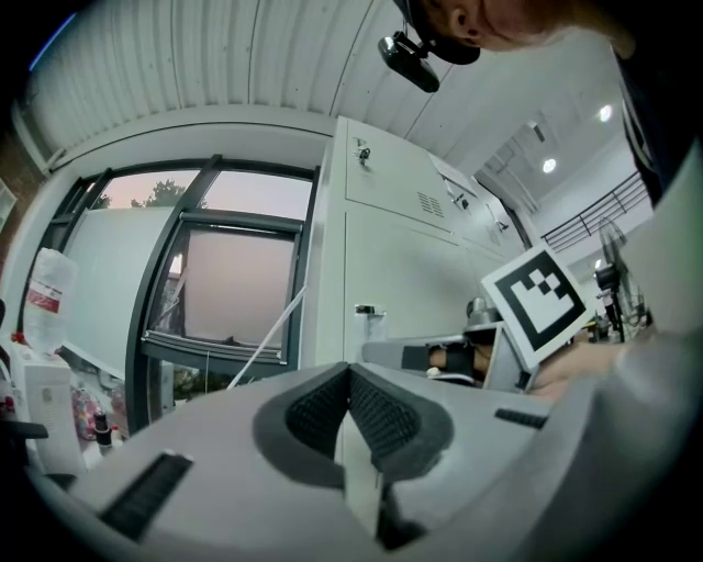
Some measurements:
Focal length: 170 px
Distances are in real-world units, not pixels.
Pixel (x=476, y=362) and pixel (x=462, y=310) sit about 0.197 m from each other.
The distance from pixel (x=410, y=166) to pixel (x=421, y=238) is 0.273 m.
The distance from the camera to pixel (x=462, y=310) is 0.257 m.
